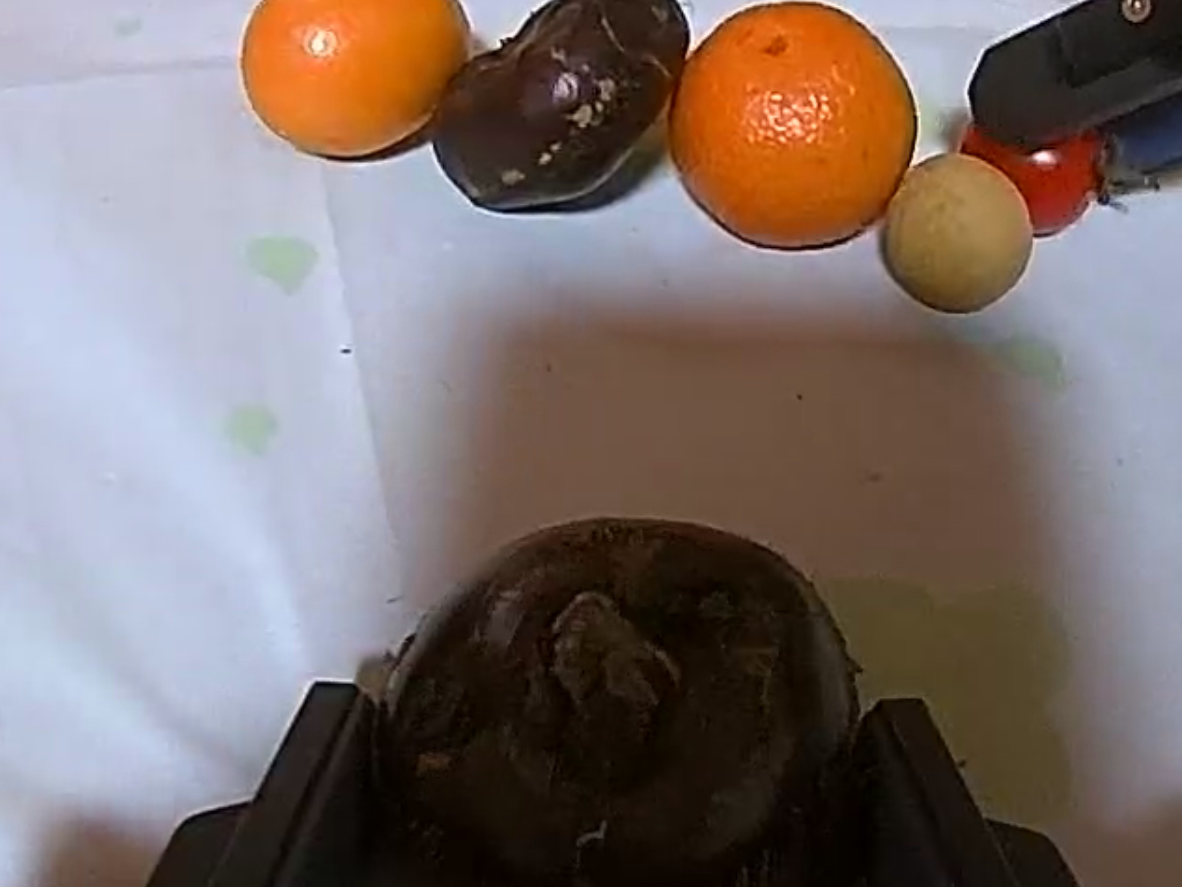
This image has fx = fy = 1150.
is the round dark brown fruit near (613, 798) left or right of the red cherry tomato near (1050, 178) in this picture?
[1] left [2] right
[1] left
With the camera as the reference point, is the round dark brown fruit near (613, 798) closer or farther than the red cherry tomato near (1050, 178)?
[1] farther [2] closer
[2] closer
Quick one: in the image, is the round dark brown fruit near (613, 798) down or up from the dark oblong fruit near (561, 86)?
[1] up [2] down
[2] down
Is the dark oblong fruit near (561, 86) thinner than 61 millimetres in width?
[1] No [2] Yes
[2] Yes
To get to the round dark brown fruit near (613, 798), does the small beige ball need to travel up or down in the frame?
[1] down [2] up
[1] down
